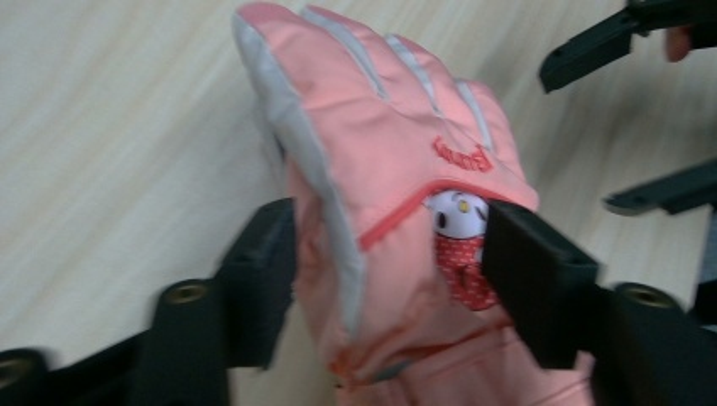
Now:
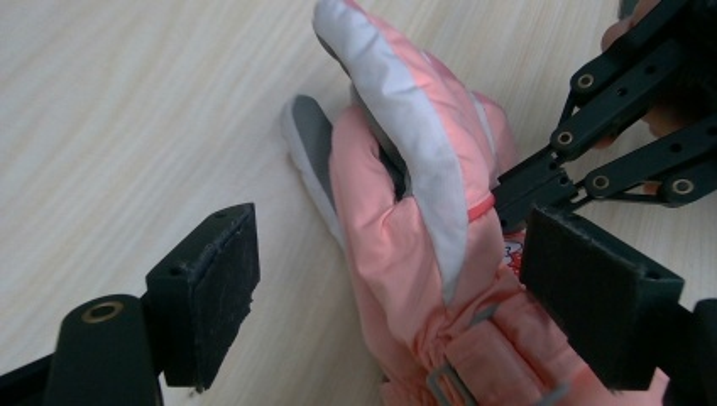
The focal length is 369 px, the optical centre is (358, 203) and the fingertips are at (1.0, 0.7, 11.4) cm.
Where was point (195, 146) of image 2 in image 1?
[155, 136]
